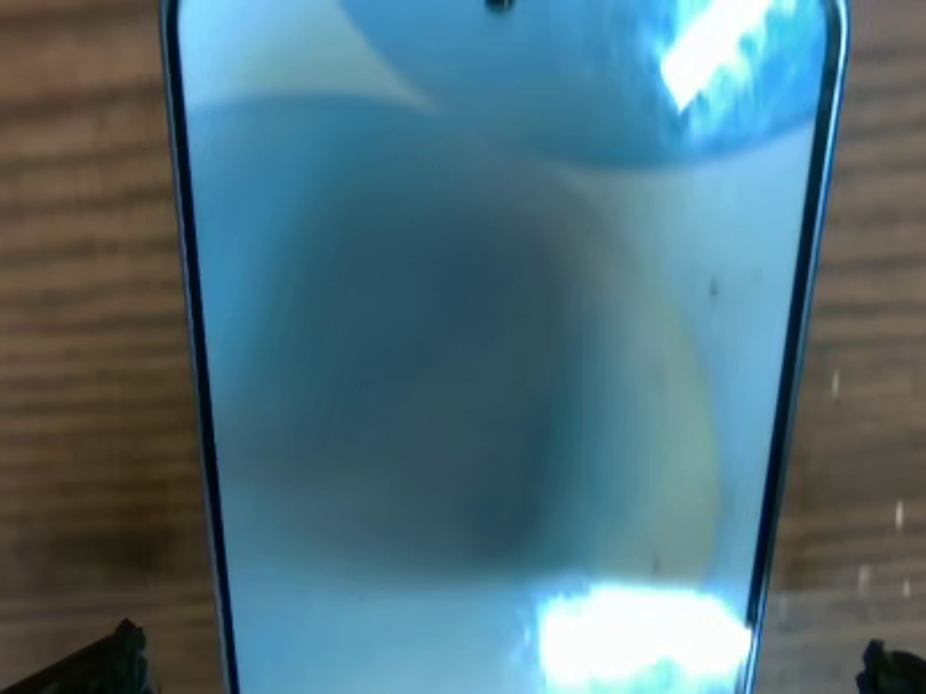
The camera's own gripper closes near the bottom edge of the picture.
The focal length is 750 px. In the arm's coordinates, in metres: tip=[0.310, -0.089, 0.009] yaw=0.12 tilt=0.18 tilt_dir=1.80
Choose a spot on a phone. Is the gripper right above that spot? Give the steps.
Phone: pixel (501, 183)
Going straight down, the gripper lands at: (506, 634)
Offset right in the picture ≈ -0.001 m
Offset up in the picture ≈ 0.061 m
Picture right, in the arm's axes = (cos(yaw), sin(yaw)) = (cos(0.12), sin(0.12)) = (0.993, 0.120)
Picture up, in the arm's axes = (-sin(yaw), cos(yaw)) = (-0.120, 0.993)
Move = offset right × picture right + offset up × picture up = -0.001 × (0.993, 0.120) + 0.061 × (-0.120, 0.993) = (-0.008, 0.060) m
New position = tip + move = (0.310, -0.089) + (-0.008, 0.060) = (0.302, -0.029) m
Length of the move = √((-0.008)² + 0.060²) = 0.061 m
Lined up (within 0.02 m)? 0.061 ≥ 0.02, so no
